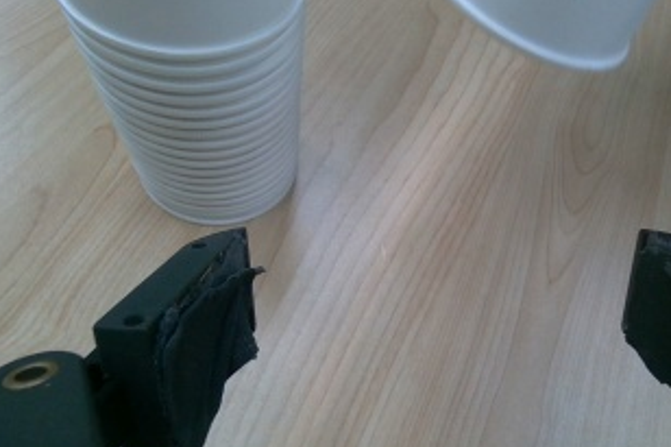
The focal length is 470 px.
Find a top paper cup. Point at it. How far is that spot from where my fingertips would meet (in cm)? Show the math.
Where the fingertips would meet: at (432, 280), depth ≈ 11.4 cm
Top paper cup: at (186, 25), depth ≈ 12.3 cm
Forward = object depth - fingertip depth = 12.3 - 11.4 = 0.9 cm
Right of the fingertips ≈ -6.4 cm
Down from the fingertips ≈ -6.6 cm
Straight-line distance = √(forward² + right² + down²) = √(0.9² + (-6.4)² + (-6.6)²) = 9.2 cm
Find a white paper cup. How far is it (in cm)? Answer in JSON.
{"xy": [569, 25], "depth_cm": 14.0}
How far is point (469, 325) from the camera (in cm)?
21.2
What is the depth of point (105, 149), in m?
0.22
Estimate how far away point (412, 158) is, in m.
0.25
